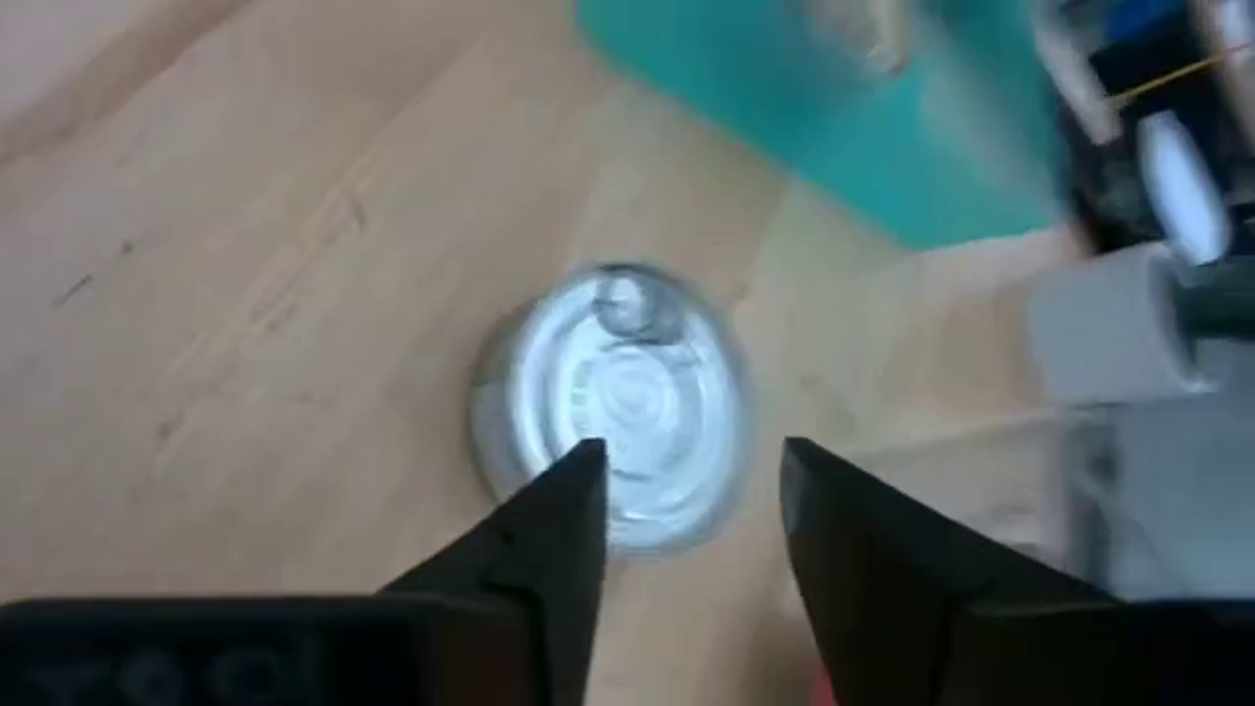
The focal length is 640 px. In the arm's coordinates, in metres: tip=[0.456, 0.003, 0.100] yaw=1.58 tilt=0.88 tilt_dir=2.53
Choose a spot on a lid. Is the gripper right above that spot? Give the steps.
Lid: pixel (618, 408)
Where the gripper would land: (477, 505)
Offset right in the picture ≈ 0.027 m
Offset up in the picture ≈ 0.027 m
Picture right, in the arm's axes = (cos(yaw), sin(yaw)) = (cos(1.58), sin(1.58)) = (-0.009, 1.000)
Picture up, in the arm's axes = (-sin(yaw), cos(yaw)) = (-1.000, -0.009)
Move = offset right × picture right + offset up × picture up = 0.027 × (-0.009, 1.000) + 0.027 × (-1.000, -0.009) = (-0.027, 0.027) m
Goal = tip + move = (0.456, 0.003) + (-0.027, 0.027) = (0.429, 0.030) m
Length of the move = √((-0.027)² + 0.027²) = 0.038 m
Lined up (within 0.02 m)? 0.038 ≥ 0.02, so no
